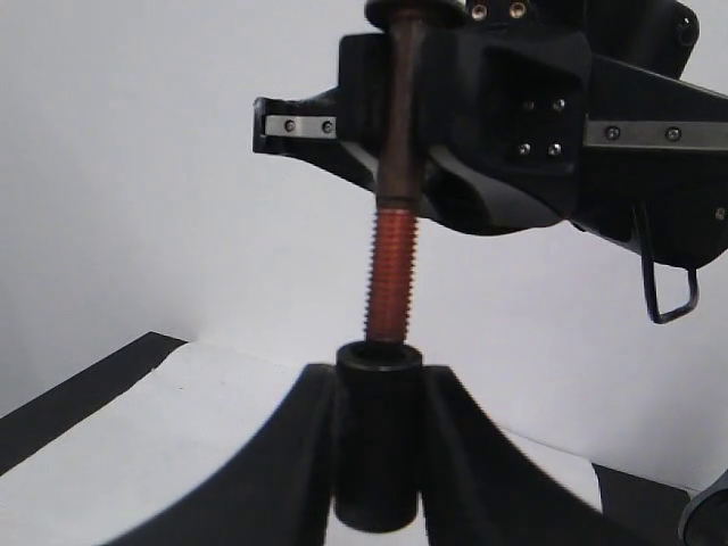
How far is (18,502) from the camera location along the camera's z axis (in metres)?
0.515

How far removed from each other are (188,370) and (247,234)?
0.207 m

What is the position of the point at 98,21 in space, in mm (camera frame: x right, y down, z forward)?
(-325, -278, 692)

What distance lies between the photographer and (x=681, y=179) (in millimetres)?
170

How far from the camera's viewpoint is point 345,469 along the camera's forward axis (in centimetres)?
10.5

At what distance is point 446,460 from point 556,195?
8.6 cm

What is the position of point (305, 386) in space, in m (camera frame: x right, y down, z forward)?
(-0.011, 0.025, 0.103)

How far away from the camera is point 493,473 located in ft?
0.251

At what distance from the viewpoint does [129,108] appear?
2.392 feet

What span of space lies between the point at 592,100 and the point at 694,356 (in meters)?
0.625

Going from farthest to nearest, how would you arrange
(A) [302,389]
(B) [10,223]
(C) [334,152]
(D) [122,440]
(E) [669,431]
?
(B) [10,223] → (E) [669,431] → (D) [122,440] → (C) [334,152] → (A) [302,389]

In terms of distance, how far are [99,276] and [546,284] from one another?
638mm

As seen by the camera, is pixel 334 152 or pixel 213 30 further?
pixel 213 30

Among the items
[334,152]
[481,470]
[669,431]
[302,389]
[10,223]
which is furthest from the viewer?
[10,223]

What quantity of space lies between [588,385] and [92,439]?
0.584 meters

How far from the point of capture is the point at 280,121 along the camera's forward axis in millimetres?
201

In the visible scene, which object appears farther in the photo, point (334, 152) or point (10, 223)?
point (10, 223)

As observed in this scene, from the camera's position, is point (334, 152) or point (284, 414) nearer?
point (284, 414)

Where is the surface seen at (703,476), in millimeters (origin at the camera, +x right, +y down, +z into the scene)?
(423, 285, 709)

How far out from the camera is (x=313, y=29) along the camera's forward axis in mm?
623

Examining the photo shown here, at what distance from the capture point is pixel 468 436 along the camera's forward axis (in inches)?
3.40

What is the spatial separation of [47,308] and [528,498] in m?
0.980

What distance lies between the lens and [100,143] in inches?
29.94
